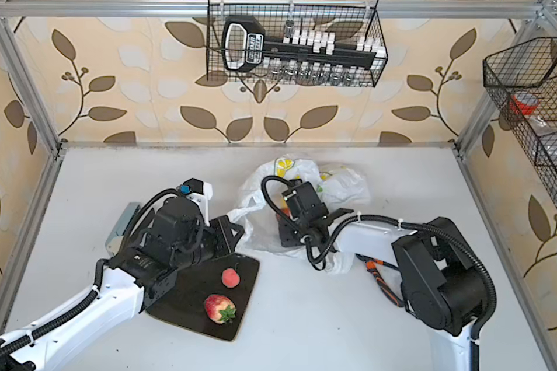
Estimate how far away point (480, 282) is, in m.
0.56
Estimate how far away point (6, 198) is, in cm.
102.6
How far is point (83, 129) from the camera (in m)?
1.24
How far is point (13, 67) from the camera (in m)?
1.04
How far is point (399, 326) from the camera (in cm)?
90.3
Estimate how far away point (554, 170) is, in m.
0.67
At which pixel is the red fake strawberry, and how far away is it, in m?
(220, 310), 0.862 m
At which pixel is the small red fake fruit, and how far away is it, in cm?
(230, 277), 92.8 cm
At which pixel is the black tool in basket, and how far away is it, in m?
(246, 45), 0.858 m
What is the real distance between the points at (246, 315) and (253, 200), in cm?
25.1
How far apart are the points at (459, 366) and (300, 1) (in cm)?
75.5
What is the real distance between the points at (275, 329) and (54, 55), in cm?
82.6
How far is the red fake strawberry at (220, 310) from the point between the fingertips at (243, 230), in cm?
17.5
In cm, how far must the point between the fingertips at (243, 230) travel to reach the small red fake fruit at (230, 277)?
15.8
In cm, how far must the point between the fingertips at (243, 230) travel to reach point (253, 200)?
6.9
